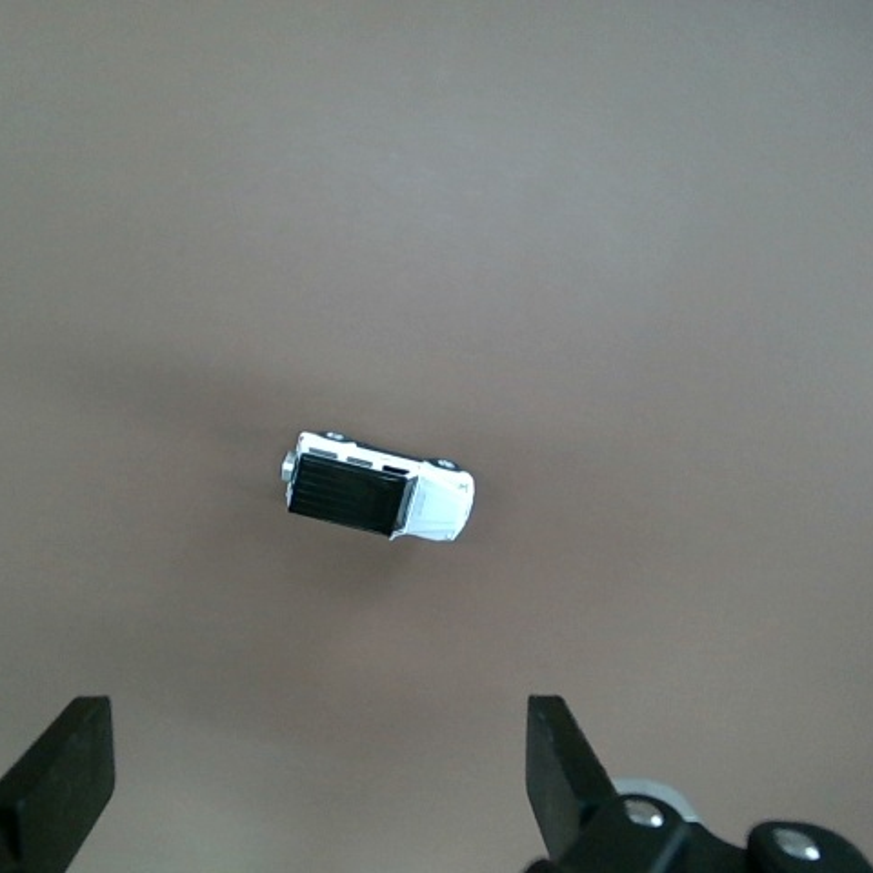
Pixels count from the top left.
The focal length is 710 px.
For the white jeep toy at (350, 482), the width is 5.5 centimetres.
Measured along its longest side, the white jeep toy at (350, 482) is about 13.0 centimetres.
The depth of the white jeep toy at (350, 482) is 45.6 centimetres.
